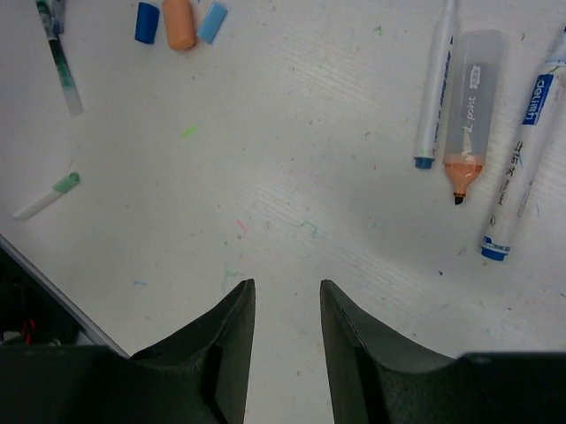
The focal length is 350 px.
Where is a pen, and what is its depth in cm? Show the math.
Position in the image: (546, 96)
Endpoints: (518, 140), (543, 149)
Apparent span = √((543 − 518)² + (149 − 140)²) = 27 px
True span ≈ 1.4 cm
Distance = focal length × true span ÷ apparent span = 350 × 1.4 ÷ 27 = 18.1 cm
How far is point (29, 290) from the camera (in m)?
0.417
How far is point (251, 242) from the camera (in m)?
0.292
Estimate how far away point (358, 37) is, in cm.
24.0
